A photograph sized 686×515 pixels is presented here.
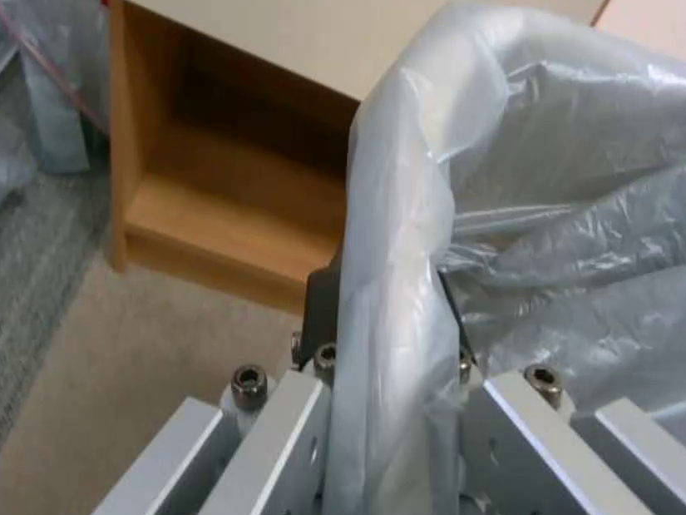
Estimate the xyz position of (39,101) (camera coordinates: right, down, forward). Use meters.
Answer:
(-0.385, -0.148, 0.503)

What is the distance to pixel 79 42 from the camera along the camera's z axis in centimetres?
49.2

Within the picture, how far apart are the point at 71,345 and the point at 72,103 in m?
0.241

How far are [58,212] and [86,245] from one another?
5.5 cm

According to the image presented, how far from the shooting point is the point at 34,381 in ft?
1.338

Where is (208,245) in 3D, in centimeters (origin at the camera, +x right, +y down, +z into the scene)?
(-16.2, -1.1, 48.7)

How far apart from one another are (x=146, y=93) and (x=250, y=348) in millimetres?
254

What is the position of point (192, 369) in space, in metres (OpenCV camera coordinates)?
(-0.176, 0.098, 0.473)

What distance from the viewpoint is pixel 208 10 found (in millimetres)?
320

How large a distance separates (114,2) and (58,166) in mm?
300

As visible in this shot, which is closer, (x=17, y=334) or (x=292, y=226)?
(x=17, y=334)

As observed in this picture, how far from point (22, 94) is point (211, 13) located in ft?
1.518

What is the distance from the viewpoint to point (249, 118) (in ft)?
2.123

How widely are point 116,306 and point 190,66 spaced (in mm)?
326

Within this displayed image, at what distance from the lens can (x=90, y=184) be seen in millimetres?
554

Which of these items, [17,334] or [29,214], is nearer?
[17,334]

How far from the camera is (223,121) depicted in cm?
62.0

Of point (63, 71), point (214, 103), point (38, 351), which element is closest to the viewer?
point (38, 351)

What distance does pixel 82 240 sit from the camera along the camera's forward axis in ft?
1.658

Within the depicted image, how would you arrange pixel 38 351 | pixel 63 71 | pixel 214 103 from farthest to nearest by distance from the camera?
pixel 214 103 → pixel 63 71 → pixel 38 351

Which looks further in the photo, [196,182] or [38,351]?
[196,182]

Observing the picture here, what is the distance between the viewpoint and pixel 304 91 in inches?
27.54

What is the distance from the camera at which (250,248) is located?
511 mm
